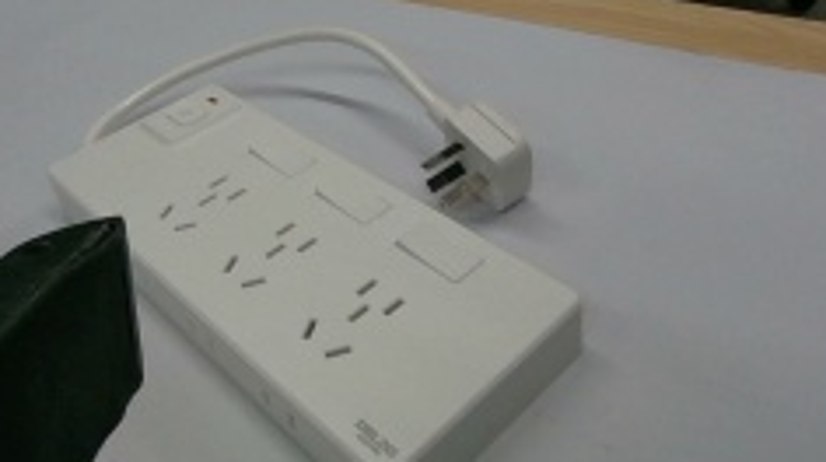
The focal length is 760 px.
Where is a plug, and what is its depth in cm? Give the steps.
Pixel: (481, 166)
Edges: (477, 103), (477, 201)
Size in the image = 201 - 103 = 98 px
Real size ~ 3.8 cm
Distance from the camera = focal length * real size / size in the image = 760 * 3.8 / 98 = 29.5 cm
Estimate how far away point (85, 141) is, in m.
0.355
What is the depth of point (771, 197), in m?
0.296
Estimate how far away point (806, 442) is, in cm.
21.4
